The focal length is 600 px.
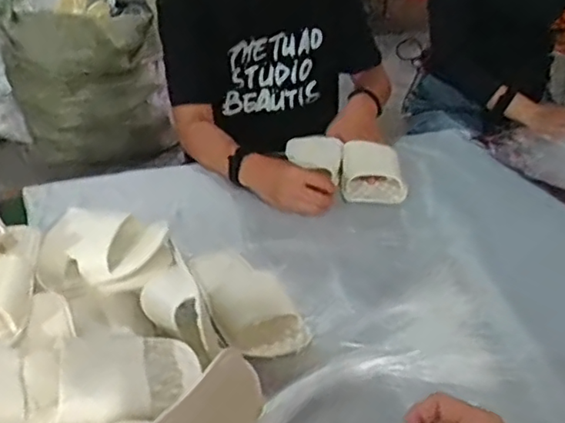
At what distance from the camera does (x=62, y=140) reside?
274.3cm

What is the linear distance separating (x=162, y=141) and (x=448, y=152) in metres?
1.707

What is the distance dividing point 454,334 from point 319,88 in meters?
0.961

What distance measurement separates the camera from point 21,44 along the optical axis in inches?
98.63

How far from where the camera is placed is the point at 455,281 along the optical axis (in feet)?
2.687

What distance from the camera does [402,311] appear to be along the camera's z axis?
29.75 inches

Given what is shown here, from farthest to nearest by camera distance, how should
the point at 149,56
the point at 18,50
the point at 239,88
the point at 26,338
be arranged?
the point at 18,50, the point at 149,56, the point at 239,88, the point at 26,338

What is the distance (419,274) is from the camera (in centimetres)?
81.7

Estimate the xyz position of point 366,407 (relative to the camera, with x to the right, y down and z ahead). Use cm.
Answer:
(8.9, 20.8, 64.1)

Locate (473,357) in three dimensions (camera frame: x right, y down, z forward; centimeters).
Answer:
(21.6, 16.5, 68.3)

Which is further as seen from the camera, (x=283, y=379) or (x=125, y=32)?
(x=125, y=32)

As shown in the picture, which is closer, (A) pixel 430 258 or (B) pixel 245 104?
(A) pixel 430 258

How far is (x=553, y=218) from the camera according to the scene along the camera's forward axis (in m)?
0.987

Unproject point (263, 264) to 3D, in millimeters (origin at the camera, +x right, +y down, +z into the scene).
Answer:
(-26, 72, 822)

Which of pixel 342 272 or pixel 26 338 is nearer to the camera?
pixel 26 338

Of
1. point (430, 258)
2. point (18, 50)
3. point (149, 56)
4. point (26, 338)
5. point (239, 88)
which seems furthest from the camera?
point (18, 50)

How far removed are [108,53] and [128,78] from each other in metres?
0.220

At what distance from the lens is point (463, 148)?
121.0 centimetres

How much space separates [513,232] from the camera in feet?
2.986

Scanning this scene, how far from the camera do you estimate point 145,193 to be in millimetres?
1037

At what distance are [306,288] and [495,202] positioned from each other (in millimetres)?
410

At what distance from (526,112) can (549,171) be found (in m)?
0.224

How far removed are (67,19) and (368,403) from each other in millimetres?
2176
